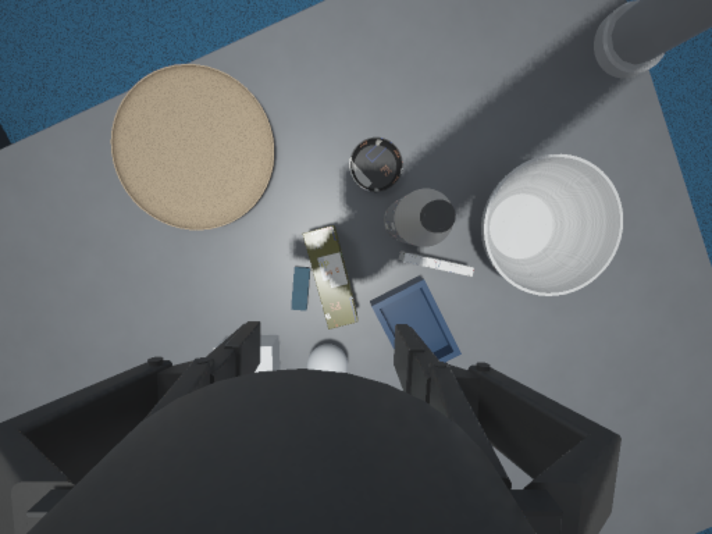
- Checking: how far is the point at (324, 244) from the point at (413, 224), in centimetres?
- around 12.2 cm
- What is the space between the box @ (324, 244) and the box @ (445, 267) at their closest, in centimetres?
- around 7.6 cm
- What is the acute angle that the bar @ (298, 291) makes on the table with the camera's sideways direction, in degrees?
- around 84 deg
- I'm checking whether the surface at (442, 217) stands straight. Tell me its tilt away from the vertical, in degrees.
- around 90 deg
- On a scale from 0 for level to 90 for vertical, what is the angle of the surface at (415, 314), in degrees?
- around 0 deg
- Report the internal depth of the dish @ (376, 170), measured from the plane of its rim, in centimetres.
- around 1.7 cm
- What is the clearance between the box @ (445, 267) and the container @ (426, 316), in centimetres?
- around 1.7 cm
